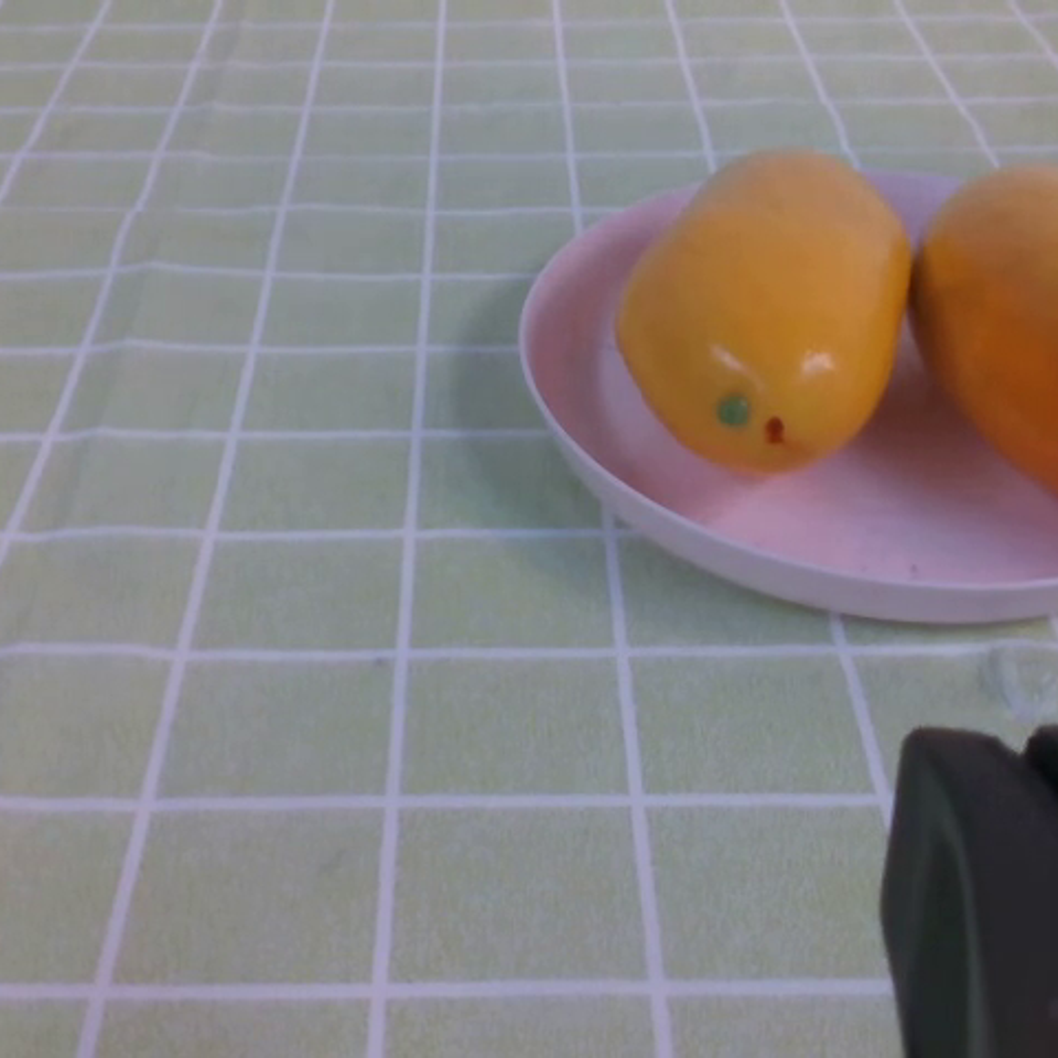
Q1. Given a 20 cm finger opening, is the fruit at [761, 307] too wide? (yes/no)
A1. No.

Q2. Picture-wise, does getting the fruit at [761, 307] to the pink plate at [913, 527] require moving it down or up?
A2. Down.

Q3. Horizontal centring check: should the pink plate at [913, 527] move left or right, with the camera held still?
A3. Left.

Q4. Say right or left: which way should the fruit at [761, 307] move to be centred horizontally in this photo?
A4. Left.

